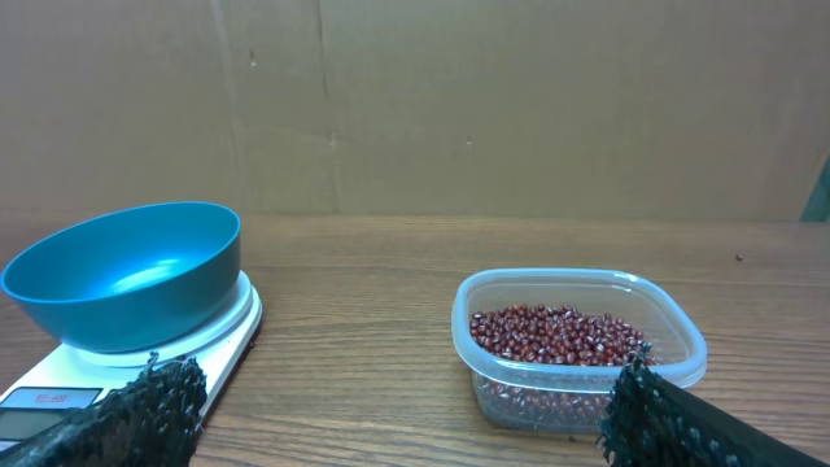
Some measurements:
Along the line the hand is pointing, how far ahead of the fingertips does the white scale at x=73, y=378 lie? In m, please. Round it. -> 0.17 m.
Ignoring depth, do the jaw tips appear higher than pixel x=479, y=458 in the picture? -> Yes.
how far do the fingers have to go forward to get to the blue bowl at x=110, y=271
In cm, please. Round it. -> 27 cm.
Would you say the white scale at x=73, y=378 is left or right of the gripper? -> Left.
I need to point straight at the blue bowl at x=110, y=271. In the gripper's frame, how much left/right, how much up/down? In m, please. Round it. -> Left by 0.28 m, down by 0.13 m.
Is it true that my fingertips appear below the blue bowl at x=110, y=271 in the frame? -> Yes.
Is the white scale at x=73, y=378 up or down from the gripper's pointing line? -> Down.
